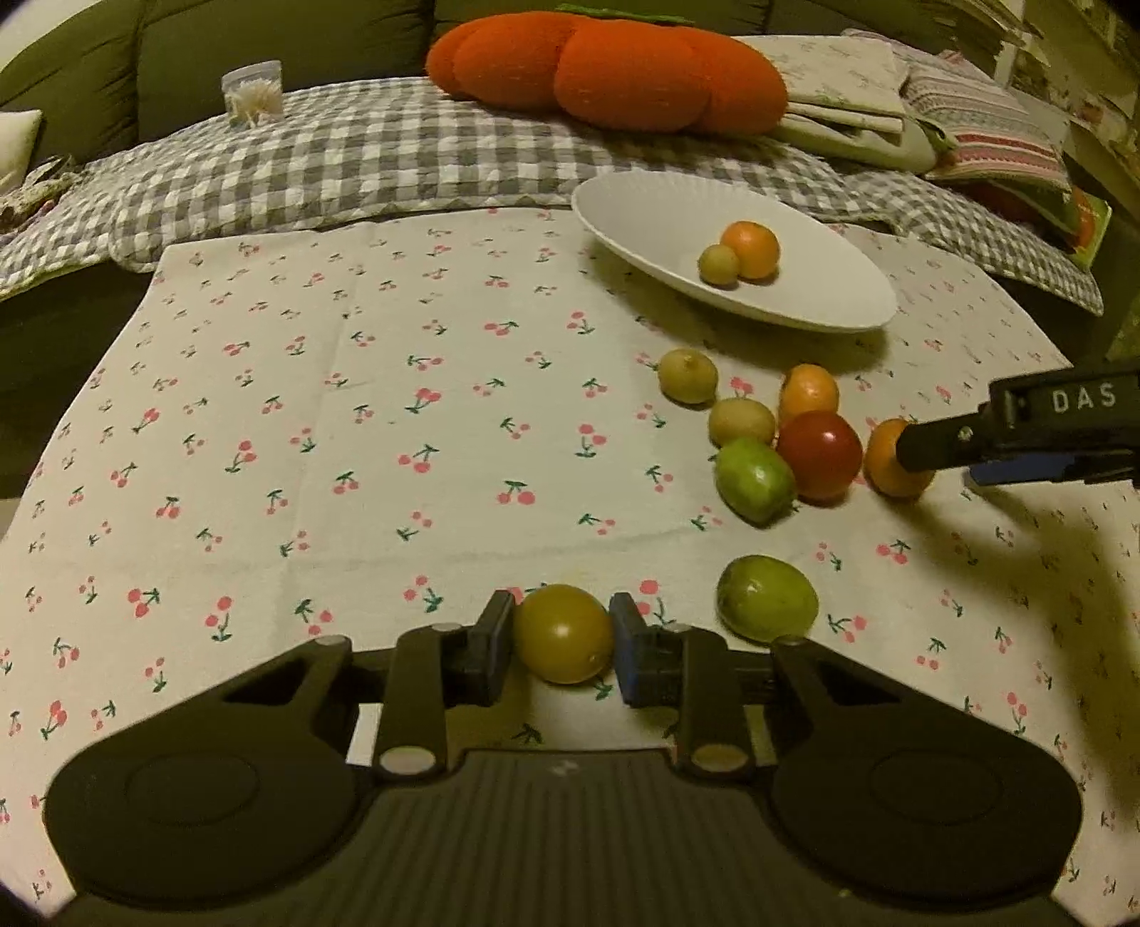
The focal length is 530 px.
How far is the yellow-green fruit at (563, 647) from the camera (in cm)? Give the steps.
True size ≈ 2.7 cm
Edge pixels: (563, 585), (563, 684)
Apparent size = 684 − 585 = 99 px
Distance from the camera = focal length × true size ÷ apparent size = 530 × 2.7 ÷ 99 = 14.5 cm
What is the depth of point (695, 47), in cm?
33.2
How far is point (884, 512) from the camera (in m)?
0.198
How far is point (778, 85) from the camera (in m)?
0.358
